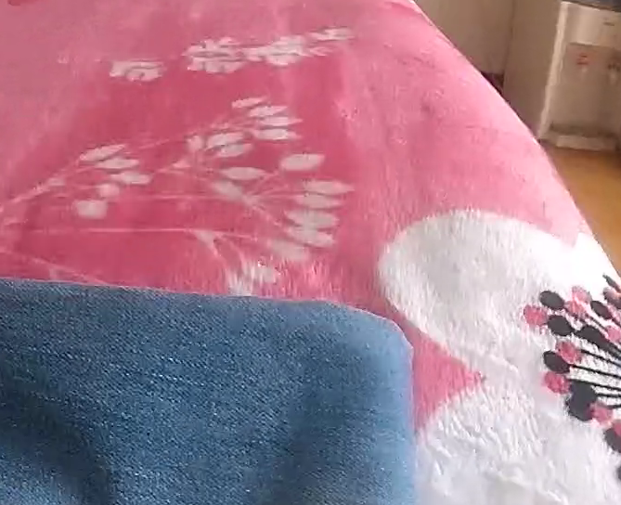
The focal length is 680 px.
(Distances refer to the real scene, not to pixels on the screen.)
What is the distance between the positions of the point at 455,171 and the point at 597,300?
0.098 metres

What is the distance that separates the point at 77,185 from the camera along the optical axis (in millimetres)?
317

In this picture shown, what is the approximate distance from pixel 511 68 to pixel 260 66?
4.422 ft

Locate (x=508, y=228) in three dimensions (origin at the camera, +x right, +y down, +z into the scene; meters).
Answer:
(0.086, -0.012, 0.296)

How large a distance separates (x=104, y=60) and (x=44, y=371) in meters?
0.350

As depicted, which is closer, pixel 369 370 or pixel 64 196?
pixel 369 370

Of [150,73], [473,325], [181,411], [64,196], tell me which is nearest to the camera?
[181,411]

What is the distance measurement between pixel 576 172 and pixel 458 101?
1.152 metres

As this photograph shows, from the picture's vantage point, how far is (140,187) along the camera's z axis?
12.38 inches

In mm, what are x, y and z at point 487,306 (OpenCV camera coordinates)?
(66, 18, 254)

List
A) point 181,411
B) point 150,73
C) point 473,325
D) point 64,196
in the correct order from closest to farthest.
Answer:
point 181,411
point 473,325
point 64,196
point 150,73

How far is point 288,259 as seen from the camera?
27.5 centimetres

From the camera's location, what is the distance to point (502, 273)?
0.271 meters

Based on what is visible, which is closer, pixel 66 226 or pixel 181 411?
pixel 181 411

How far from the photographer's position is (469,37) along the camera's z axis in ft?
5.392

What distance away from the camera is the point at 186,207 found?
30.2cm

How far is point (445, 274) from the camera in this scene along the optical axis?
0.268m

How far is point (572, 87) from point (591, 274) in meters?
1.343

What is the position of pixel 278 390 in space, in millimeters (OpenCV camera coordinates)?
(-8, 34, 171)

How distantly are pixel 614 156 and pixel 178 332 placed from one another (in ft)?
5.186

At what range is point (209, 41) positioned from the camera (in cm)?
48.4

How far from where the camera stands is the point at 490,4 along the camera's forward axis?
1.596m

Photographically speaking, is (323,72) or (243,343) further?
(323,72)
